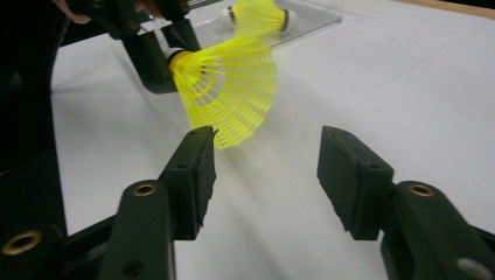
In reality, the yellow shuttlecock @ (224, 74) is 6.0 cm wide.
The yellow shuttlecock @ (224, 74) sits 17.1 cm from the camera.
